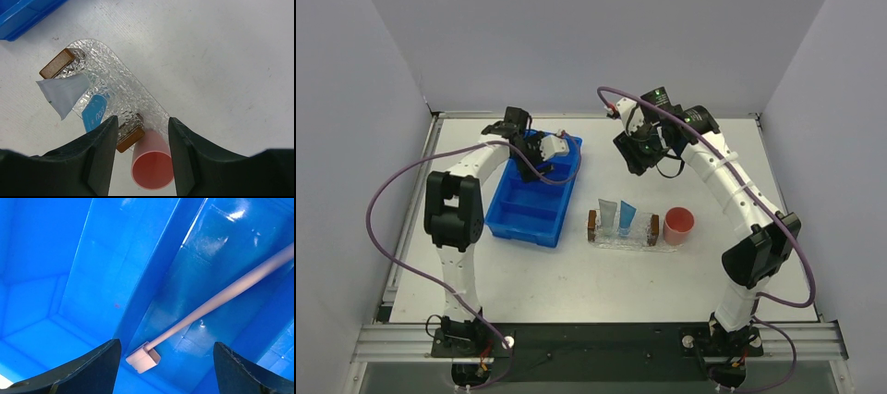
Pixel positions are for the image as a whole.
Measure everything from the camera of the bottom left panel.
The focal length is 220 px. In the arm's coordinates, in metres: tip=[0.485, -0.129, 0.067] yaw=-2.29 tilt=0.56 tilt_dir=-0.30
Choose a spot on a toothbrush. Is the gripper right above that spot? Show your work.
Toothbrush: pixel (229, 292)
Going straight down, the gripper lands at: (178, 326)
Gap right in the image ≈ 0.039 m
Gap up in the image ≈ 0.033 m
Image right, in the arm's axes = (cos(yaw), sin(yaw)) = (cos(-2.29), sin(-2.29)) = (-0.659, -0.752)
Image up, in the arm's axes = (-sin(yaw), cos(yaw)) = (0.752, -0.659)
Move = gap right · image right + gap up · image up = 0.039 · (-0.659, -0.752) + 0.033 · (0.752, -0.659) = (-0.001, -0.051) m
Goal = tip + move = (0.485, -0.129) + (-0.001, -0.051) = (0.484, -0.180) m
Length of the move = √((-0.001)² + (-0.051)²) = 0.051 m
Lined up (within 0.02 m)? 0.051 ≥ 0.02, so no
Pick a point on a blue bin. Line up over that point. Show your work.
Blue bin: pixel (71, 270)
Going straight down, the gripper lands at: (178, 326)
Gap right in the image ≈ -0.105 m
Gap up in the image ≈ 0.042 m
Image right, in the arm's axes = (cos(yaw), sin(yaw)) = (cos(-2.29), sin(-2.29)) = (-0.659, -0.752)
Image up, in the arm's axes = (-sin(yaw), cos(yaw)) = (0.752, -0.659)
Move = gap right · image right + gap up · image up = -0.105 · (-0.659, -0.752) + 0.042 · (0.752, -0.659) = (0.101, 0.051) m
Goal = tip + move = (0.485, -0.129) + (0.101, 0.051) = (0.586, -0.078) m
Length of the move = √(0.101² + 0.051²) = 0.113 m
Lined up before the move (within 0.02 m)? 0.113 ≥ 0.02, so no
